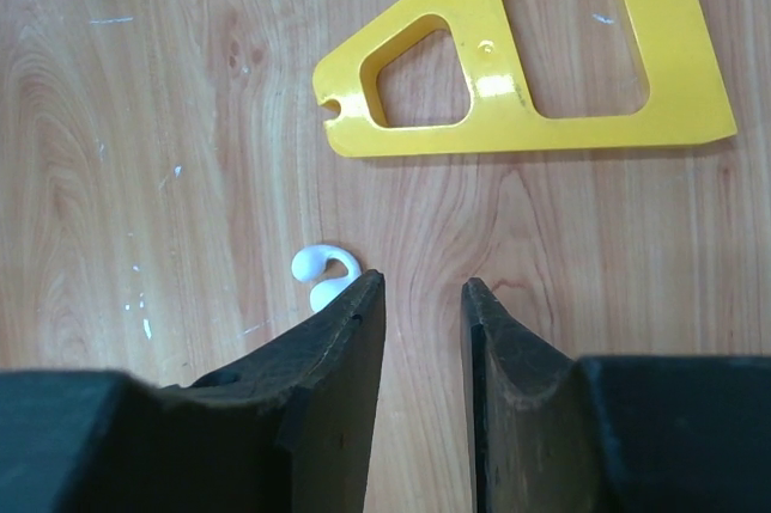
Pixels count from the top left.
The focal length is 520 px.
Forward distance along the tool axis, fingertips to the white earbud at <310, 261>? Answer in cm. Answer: Approximately 2.9 cm.
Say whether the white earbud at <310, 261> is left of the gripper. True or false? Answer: true
